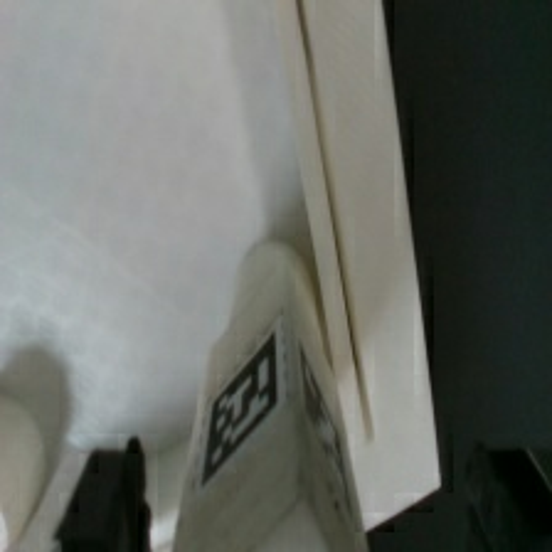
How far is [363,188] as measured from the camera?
0.118 metres

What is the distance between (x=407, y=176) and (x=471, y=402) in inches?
2.51

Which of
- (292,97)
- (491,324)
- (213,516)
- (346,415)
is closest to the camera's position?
(213,516)

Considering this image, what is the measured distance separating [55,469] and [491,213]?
0.595ft

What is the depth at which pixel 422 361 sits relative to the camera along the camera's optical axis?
13.0cm

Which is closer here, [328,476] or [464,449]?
[328,476]

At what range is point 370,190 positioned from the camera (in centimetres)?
11.8

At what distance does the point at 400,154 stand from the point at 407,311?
0.029 m

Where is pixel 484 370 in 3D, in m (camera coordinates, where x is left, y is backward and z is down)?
(-0.085, -0.162, 0.023)

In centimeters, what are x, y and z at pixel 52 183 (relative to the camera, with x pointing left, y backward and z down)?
(8.0, -13.8, -1.7)

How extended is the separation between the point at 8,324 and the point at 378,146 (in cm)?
13.8

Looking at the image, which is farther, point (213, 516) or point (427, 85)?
point (427, 85)

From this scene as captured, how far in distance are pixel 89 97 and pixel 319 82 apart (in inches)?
3.11

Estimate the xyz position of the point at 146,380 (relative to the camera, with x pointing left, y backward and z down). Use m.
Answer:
(0.052, -0.153, 0.024)

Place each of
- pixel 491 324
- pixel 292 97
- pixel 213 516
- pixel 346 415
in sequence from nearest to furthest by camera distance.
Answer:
pixel 213 516 < pixel 292 97 < pixel 346 415 < pixel 491 324

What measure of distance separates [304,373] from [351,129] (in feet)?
0.161

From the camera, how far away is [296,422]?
0.072m

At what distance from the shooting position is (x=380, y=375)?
130 millimetres

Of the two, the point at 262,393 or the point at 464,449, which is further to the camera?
the point at 464,449

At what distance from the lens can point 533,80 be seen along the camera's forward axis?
0.465ft

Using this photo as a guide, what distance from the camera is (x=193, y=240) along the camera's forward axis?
0.144 metres

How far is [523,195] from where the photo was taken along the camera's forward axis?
0.490ft

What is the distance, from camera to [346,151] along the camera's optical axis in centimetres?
11.6
